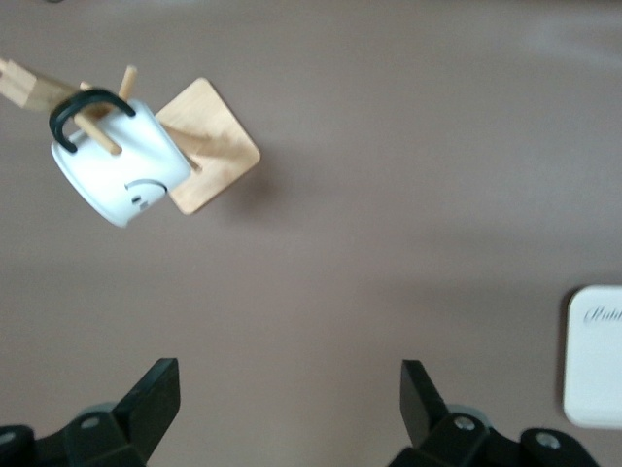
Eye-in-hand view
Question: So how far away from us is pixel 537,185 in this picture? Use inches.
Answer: It's 22.5 inches away.

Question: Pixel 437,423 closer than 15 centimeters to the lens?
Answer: yes

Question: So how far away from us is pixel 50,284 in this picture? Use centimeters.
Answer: 65.8 centimeters.

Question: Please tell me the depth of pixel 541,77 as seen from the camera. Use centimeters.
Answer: Maybe 55.6 centimeters.

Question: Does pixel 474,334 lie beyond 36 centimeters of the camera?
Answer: yes

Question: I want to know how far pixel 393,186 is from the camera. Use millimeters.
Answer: I'd estimate 590 millimeters.

